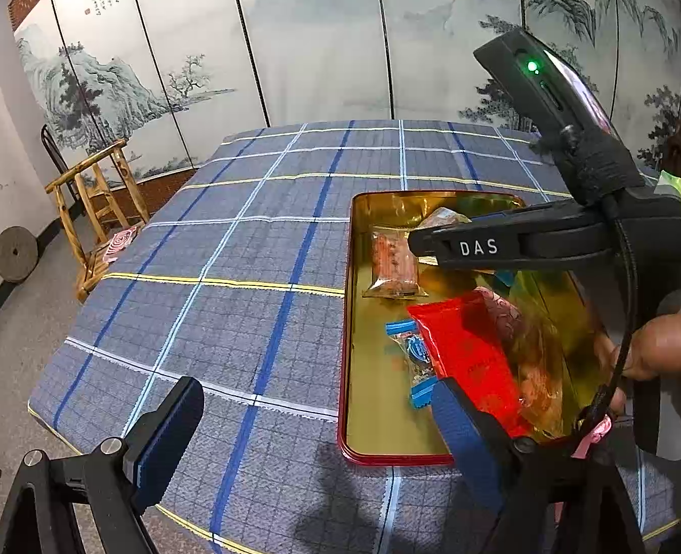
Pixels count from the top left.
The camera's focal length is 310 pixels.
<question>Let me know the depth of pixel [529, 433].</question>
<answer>146 mm, roughly.</answer>
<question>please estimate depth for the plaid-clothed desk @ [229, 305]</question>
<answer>The depth is 275 mm.</answer>
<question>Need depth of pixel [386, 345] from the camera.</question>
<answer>Depth: 229 mm.</answer>
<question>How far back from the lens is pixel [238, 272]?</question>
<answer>That's 306 mm.</answer>
